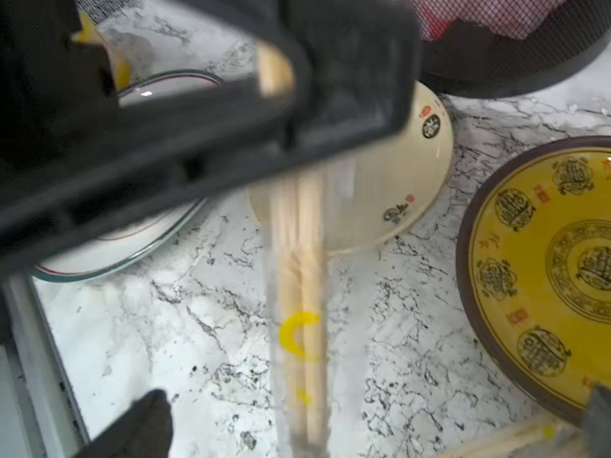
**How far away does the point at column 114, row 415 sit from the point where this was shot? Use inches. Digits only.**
11.4

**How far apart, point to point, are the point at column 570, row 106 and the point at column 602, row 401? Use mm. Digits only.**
240

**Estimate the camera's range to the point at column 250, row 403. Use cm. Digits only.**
25.4

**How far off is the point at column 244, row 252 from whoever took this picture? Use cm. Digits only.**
30.8

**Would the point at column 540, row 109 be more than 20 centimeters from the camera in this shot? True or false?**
True

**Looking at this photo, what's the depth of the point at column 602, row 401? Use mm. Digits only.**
83

